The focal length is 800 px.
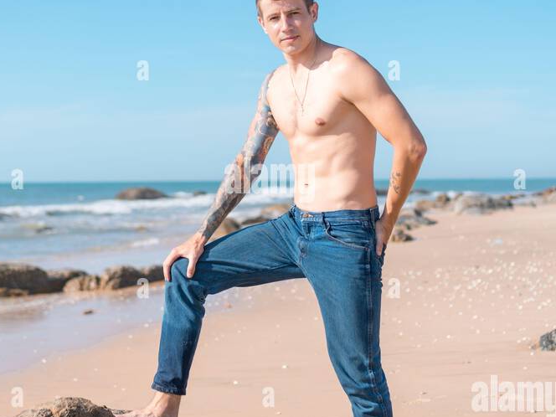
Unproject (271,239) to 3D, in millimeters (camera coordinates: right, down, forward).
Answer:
(-32, 156, 3965)

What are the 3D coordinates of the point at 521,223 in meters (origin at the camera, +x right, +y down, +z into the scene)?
(6.85, 0.42, 22.57)

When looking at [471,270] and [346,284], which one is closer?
[346,284]

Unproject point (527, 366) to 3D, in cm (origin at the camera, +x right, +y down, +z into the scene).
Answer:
(211, 133, 673)

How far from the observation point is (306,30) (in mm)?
3877

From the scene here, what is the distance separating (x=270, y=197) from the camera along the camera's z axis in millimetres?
60202

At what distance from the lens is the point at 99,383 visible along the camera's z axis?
7.09 meters

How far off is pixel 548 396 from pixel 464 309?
3.85 meters

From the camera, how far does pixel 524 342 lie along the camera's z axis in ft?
25.0

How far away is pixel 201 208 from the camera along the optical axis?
1805 inches

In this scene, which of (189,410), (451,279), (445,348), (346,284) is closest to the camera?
(346,284)

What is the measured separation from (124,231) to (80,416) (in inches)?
1016

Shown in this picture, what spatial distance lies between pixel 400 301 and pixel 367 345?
7.04 meters

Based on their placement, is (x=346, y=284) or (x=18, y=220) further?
(x=18, y=220)

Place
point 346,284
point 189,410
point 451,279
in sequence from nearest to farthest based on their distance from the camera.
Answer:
point 346,284 → point 189,410 → point 451,279

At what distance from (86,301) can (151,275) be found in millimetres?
1866

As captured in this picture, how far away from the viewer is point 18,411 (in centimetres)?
629

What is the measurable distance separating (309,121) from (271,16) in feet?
1.78

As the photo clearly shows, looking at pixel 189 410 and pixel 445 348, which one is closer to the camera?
pixel 189 410

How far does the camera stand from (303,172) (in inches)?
155

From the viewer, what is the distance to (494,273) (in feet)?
41.0

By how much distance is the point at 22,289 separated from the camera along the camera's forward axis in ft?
42.7

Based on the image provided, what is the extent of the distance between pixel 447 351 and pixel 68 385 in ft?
11.5
